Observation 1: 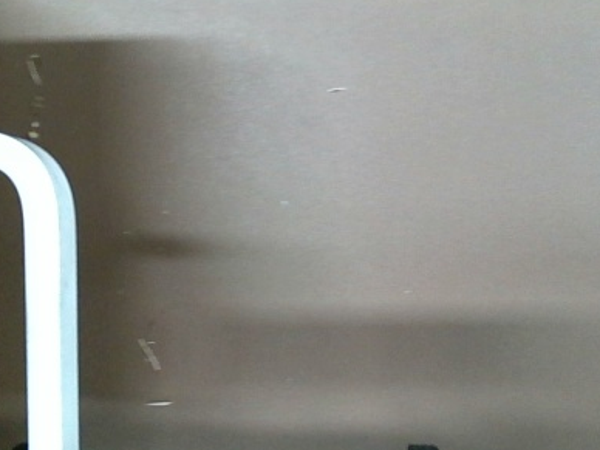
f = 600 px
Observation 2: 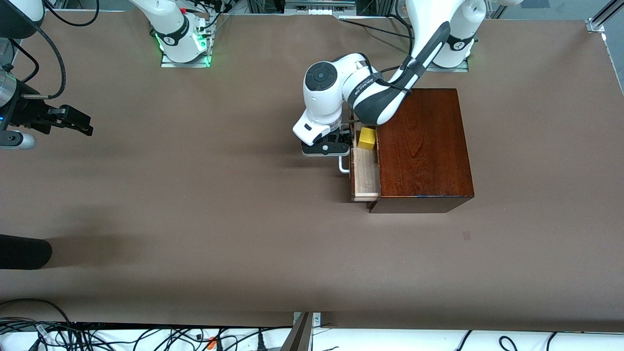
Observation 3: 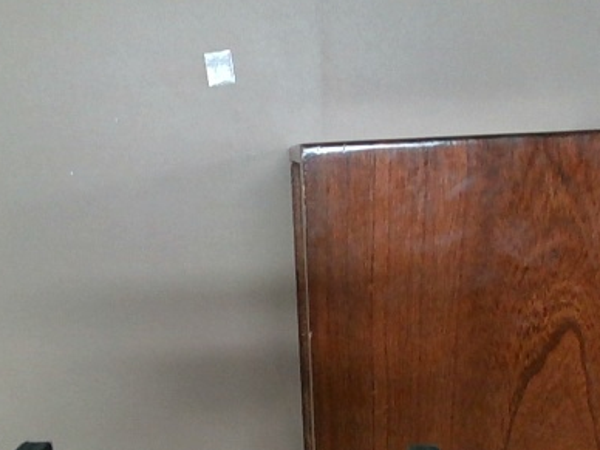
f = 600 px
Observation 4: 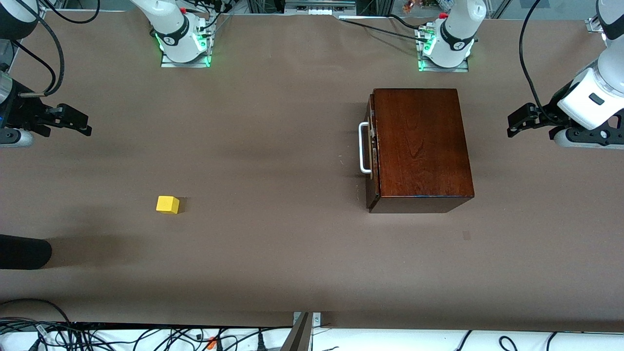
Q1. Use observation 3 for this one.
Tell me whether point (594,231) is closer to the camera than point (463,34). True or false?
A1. true

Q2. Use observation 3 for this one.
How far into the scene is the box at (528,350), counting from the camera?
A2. I'd say 36.5 centimetres.

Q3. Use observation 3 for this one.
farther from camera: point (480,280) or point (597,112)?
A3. Probably point (597,112).

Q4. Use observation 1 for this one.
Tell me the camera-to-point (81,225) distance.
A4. Approximately 27.3 centimetres.

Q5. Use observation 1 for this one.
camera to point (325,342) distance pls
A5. Maybe 27.5 centimetres.

